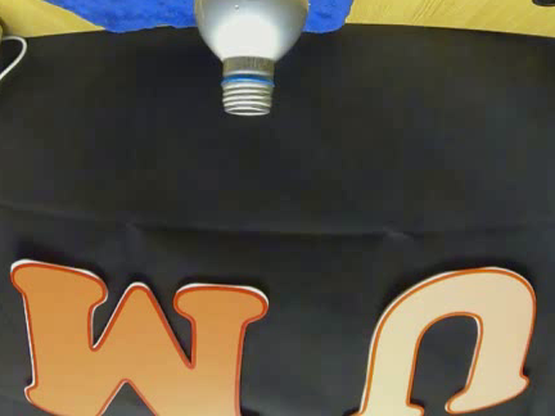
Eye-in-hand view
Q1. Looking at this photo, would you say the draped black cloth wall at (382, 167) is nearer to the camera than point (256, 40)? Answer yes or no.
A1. no

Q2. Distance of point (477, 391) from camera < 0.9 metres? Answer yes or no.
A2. yes

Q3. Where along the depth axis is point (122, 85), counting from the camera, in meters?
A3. 0.502 metres

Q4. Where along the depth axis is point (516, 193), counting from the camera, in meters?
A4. 0.473 metres

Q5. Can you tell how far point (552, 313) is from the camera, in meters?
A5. 0.491 metres

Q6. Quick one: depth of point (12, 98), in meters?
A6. 0.492 metres

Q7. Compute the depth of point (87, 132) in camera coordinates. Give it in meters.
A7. 0.502 metres

